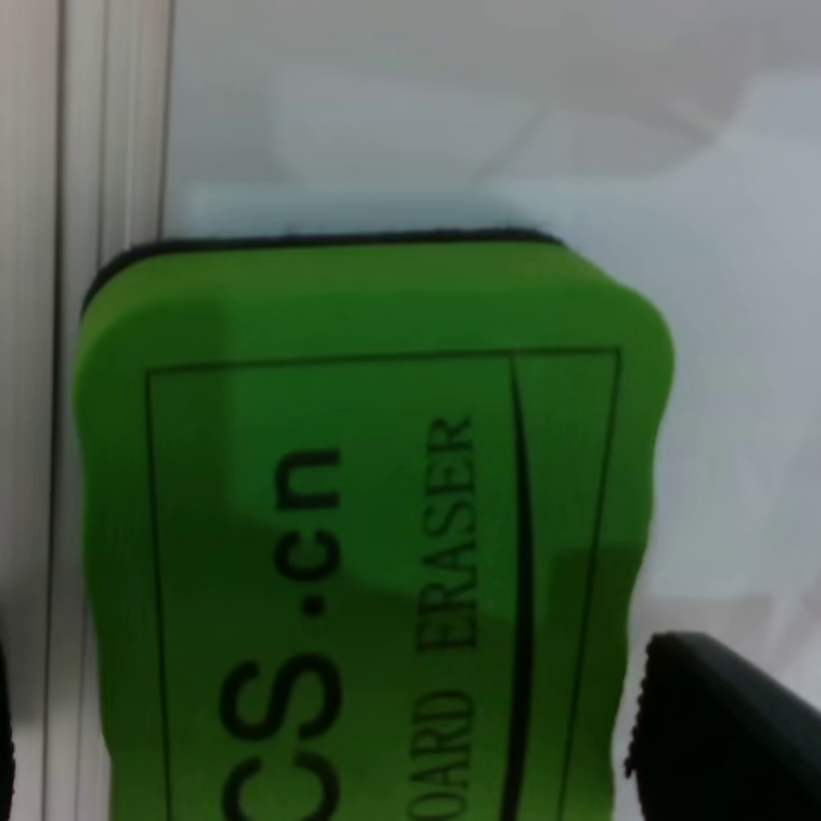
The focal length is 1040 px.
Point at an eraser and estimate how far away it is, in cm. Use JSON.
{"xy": [366, 548], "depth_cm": 10.4}
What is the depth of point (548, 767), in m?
0.119
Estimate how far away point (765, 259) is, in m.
0.118
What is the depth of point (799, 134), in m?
0.112
